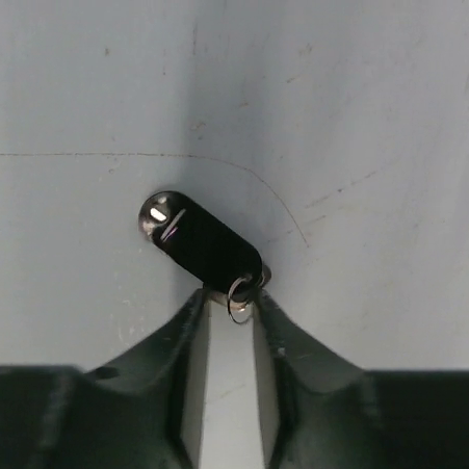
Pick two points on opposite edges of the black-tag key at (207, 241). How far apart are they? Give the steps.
Actual span ≈ 2.1 cm
Endpoints: (182, 267), (223, 225)
Apparent span = √((223 - 182)² + (267 - 225)²) = 59 px
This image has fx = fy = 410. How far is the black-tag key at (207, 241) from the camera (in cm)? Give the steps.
Distance from the camera = focal length · actual span / apparent span = 410 · 2.1 / 59 = 14.6 cm
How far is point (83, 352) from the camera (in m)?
0.16
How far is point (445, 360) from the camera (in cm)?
16.7
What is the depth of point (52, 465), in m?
0.03
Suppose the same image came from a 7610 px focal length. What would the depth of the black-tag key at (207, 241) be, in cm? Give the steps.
Distance from the camera = focal length · actual span / apparent span = 7610 · 2.1 / 59 = 270.9 cm
